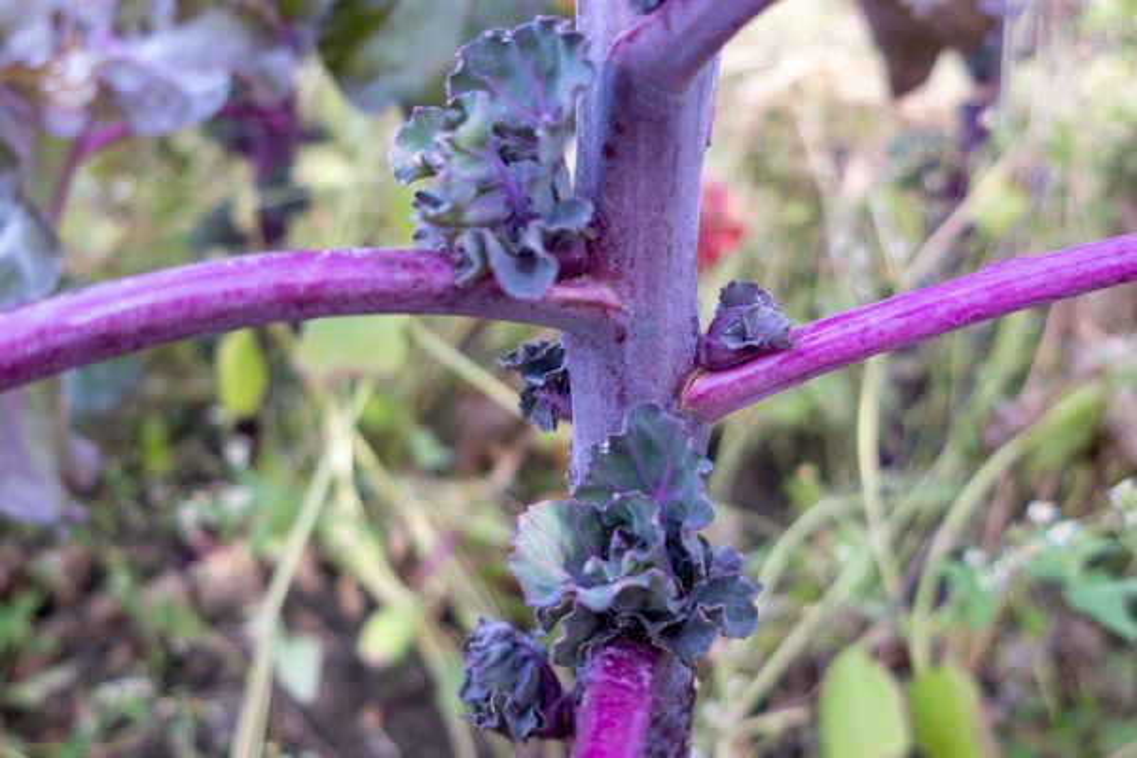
[request] What's the minimum gripper opening that fits around the dark green leaf with purple veins at (x=503, y=160)?
[reply] 3.8 centimetres
[request] The dark green leaf with purple veins at (x=503, y=160) length?
[reply] 5.7 centimetres
